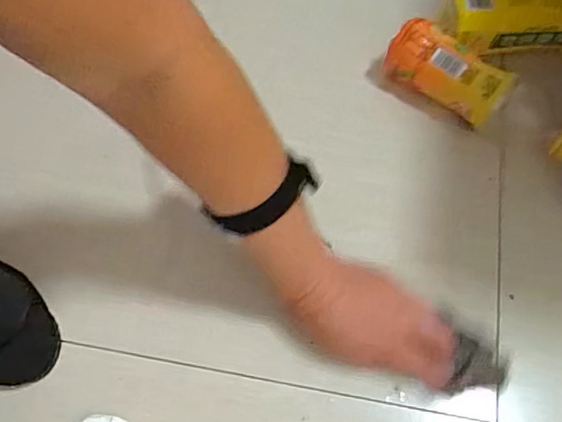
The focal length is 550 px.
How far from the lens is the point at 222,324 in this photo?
475 mm

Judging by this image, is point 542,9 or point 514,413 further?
point 542,9

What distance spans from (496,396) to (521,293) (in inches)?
3.98

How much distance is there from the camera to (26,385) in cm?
44.4

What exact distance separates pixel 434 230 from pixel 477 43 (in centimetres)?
21.6

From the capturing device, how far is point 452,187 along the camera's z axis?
0.530 meters

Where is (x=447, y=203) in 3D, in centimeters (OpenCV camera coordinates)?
(16.0, -0.7, 52.1)

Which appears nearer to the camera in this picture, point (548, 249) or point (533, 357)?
point (533, 357)

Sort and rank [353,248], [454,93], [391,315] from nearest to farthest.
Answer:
[391,315] < [353,248] < [454,93]

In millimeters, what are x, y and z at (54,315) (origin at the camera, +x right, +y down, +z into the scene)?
(-194, 89, 471)

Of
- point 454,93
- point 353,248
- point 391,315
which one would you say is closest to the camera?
point 391,315

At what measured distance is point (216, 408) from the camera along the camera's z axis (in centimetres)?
44.2

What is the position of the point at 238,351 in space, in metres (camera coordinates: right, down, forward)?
(-0.036, 0.120, 0.463)

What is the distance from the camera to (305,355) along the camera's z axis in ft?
1.509

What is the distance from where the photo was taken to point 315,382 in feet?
1.477

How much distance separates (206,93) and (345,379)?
28.1cm

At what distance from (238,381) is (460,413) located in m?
0.183

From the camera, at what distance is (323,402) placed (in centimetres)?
44.4

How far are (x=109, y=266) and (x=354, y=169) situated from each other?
0.250 metres

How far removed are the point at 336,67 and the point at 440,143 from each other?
5.97 inches

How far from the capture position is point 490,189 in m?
0.533

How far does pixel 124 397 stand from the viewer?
0.442m

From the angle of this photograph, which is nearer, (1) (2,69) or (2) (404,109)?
(1) (2,69)
